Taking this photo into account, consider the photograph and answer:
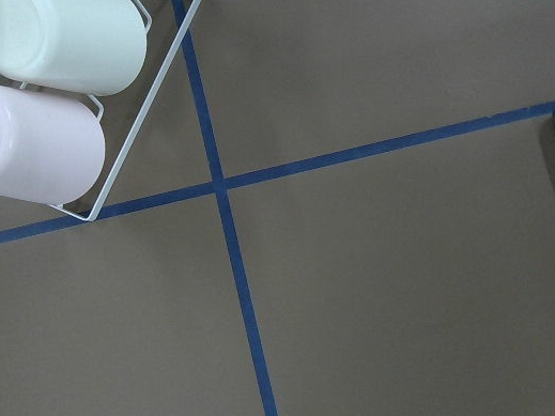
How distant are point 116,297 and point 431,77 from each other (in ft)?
1.066

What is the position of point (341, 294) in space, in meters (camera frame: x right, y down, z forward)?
(0.053, 0.071, 0.414)

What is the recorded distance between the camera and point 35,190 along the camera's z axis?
29.4cm

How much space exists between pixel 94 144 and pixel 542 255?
0.359 m

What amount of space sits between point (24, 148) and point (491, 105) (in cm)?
36.1

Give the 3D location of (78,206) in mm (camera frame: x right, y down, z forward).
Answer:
(-168, -1, 413)

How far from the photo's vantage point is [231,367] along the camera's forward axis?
1.342 ft

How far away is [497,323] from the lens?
1.357 feet

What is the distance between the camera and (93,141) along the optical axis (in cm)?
31.8

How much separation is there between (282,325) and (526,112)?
0.889 ft

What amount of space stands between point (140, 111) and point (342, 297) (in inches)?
9.10

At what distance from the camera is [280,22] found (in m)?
0.430

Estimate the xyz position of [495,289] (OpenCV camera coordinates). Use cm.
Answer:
(17.7, 6.6, 41.6)

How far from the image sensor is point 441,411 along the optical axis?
0.409m

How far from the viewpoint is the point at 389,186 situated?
1.380 feet

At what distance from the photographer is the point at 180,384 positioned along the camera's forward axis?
0.408m

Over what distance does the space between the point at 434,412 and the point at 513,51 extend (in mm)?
307

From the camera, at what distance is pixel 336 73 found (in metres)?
0.427
